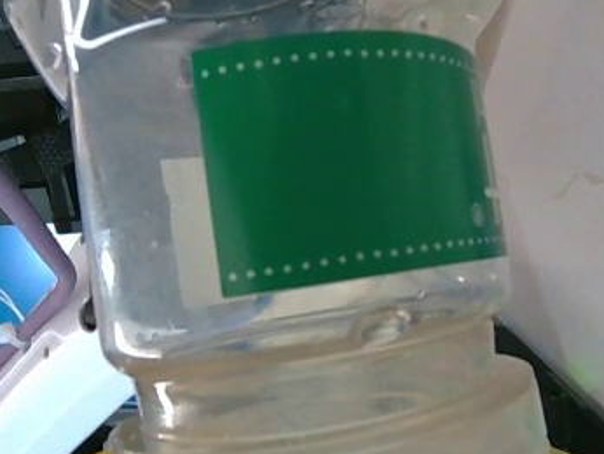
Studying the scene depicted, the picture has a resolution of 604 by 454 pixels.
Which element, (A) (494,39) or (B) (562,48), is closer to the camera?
(B) (562,48)

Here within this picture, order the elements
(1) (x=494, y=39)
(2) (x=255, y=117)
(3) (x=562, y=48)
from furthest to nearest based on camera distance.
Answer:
(1) (x=494, y=39), (3) (x=562, y=48), (2) (x=255, y=117)

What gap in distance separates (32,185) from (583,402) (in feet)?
1.42

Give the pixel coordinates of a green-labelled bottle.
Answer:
[334,187]

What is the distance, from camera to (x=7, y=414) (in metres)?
0.33

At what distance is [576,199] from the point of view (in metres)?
0.53

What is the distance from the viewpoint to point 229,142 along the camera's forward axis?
2.29 inches

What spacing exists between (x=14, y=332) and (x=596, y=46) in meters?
0.46

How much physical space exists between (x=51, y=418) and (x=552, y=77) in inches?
18.25

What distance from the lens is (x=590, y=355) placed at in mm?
502

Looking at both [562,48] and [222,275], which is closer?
[222,275]

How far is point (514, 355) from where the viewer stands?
565 millimetres

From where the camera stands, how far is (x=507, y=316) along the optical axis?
0.60m

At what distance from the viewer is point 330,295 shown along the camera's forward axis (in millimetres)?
56

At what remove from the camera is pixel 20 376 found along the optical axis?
31.9 centimetres

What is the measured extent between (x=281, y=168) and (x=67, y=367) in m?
0.28

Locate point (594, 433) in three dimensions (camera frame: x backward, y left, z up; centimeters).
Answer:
(-48.3, -21.0, -14.9)

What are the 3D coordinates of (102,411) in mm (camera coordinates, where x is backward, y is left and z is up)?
(-334, 96, -89)
